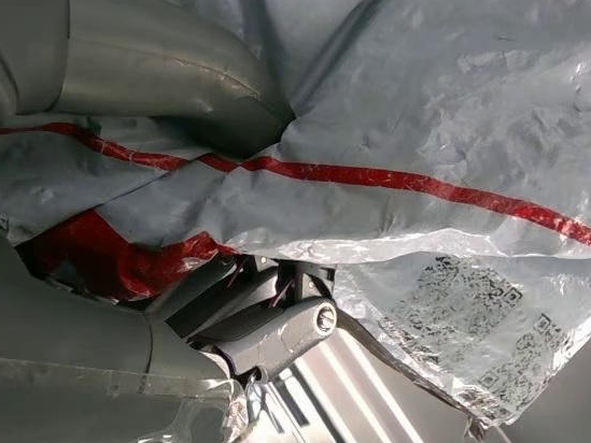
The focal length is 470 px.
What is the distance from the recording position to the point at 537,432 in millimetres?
3712

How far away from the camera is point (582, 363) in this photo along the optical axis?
3.29 m

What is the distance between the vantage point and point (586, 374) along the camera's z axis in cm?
329.4

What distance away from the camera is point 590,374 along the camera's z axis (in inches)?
128.72

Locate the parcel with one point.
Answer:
[503,125]
